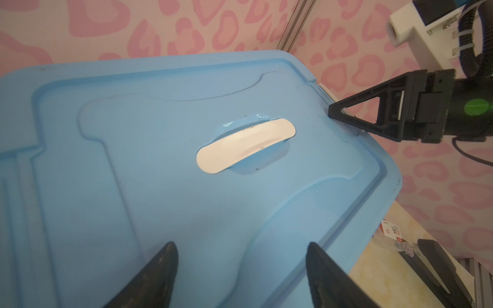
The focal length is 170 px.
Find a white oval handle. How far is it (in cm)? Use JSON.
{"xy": [226, 151], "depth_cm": 14.4}
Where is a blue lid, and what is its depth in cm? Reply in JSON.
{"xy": [106, 190], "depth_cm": 10.3}
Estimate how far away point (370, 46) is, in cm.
41.4
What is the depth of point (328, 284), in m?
0.07
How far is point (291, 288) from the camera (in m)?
0.11
